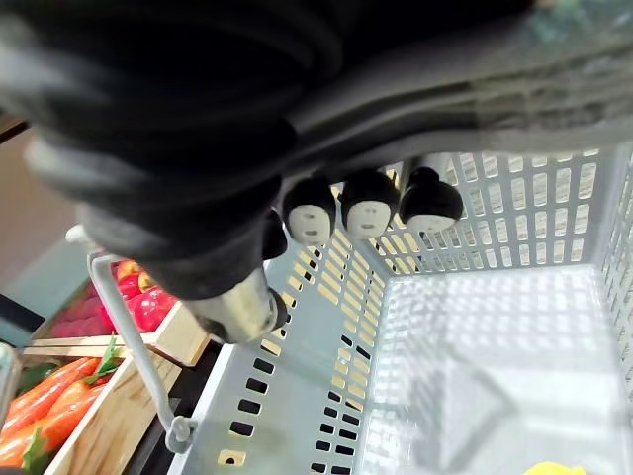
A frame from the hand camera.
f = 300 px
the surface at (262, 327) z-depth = 4.2 in
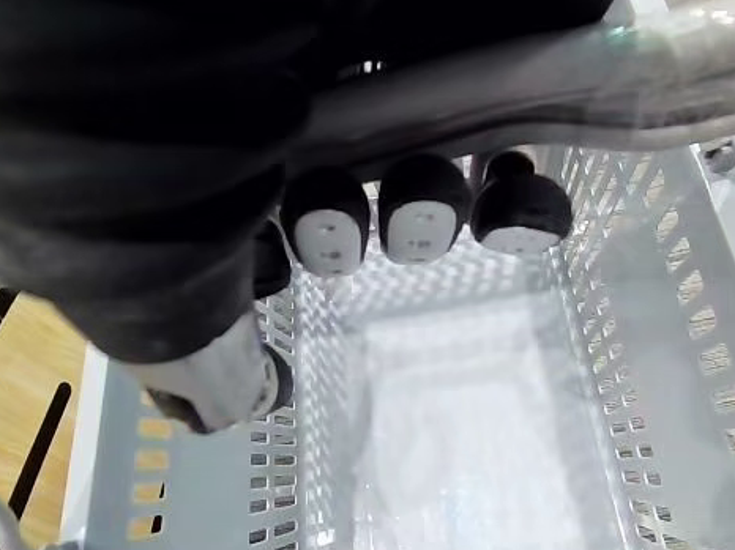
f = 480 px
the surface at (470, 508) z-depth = 12.8 in
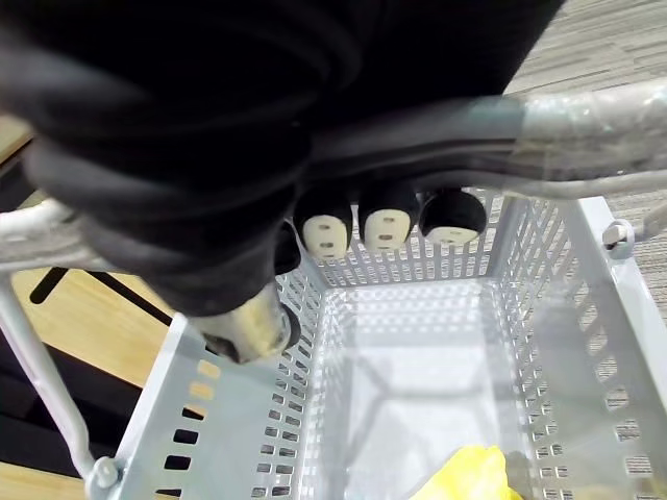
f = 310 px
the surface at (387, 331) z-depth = 15.4 in
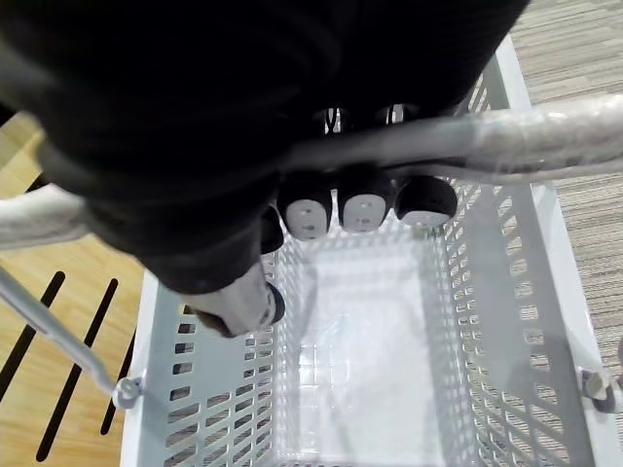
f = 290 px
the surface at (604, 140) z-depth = 2.4 in
